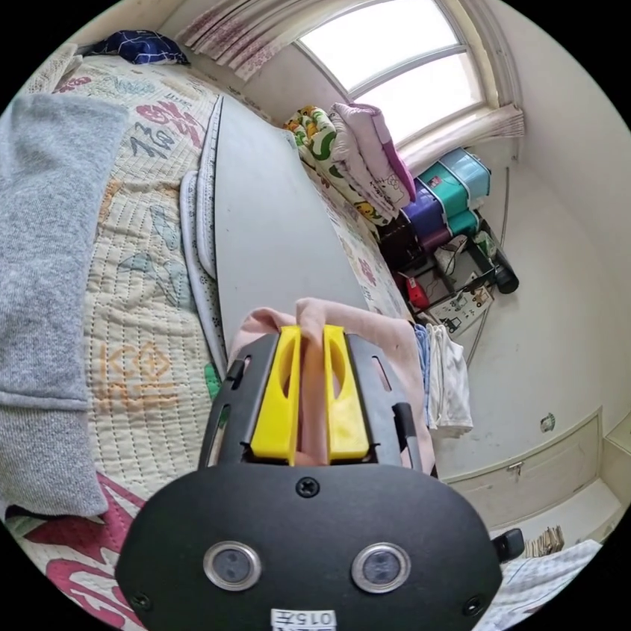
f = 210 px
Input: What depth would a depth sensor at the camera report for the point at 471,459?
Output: The image puts the point at 471,459 at a depth of 2042 millimetres.
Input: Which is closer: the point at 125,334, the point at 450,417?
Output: Measured from the camera, the closer of the point at 125,334 and the point at 450,417 is the point at 125,334.
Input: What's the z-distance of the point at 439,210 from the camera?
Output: From where the picture was taken, the point at 439,210 is about 2091 millimetres away.
